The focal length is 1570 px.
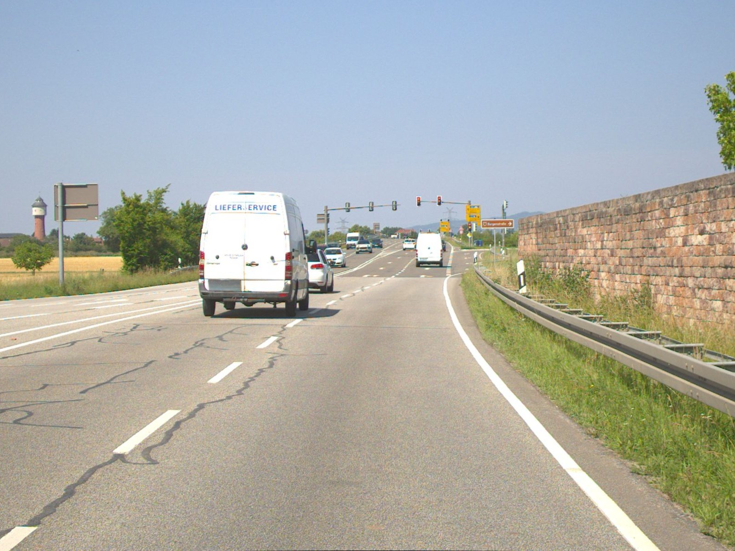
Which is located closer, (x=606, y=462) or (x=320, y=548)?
(x=320, y=548)

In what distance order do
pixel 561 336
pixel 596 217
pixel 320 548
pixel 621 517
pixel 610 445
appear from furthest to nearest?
1. pixel 596 217
2. pixel 561 336
3. pixel 610 445
4. pixel 621 517
5. pixel 320 548

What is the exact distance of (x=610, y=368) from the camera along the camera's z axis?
15659 mm

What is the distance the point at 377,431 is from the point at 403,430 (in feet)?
0.94

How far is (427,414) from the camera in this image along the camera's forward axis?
14.6m

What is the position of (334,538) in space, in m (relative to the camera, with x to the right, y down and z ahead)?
(-0.17, 1.38, 8.27)

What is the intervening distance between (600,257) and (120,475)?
77.7ft

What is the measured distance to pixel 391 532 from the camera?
8467 millimetres

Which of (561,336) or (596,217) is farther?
(596,217)

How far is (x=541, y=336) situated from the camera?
2303 centimetres

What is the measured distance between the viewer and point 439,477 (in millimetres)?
10550

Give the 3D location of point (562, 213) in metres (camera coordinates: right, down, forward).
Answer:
(4.91, -1.55, 39.60)

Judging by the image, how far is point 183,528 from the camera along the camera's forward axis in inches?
336

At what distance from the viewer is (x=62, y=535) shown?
8315mm

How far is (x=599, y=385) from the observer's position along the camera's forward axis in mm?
15383

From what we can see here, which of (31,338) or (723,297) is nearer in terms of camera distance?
(723,297)

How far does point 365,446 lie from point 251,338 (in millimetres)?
13430

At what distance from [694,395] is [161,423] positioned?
4525mm

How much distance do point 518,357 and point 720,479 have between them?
12.1m

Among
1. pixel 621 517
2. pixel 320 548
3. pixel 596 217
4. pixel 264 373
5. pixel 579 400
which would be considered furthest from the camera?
pixel 596 217

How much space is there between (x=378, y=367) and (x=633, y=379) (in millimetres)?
5108

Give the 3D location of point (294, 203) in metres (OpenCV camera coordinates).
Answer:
(-1.48, -1.44, 31.72)

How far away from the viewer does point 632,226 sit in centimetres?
2928
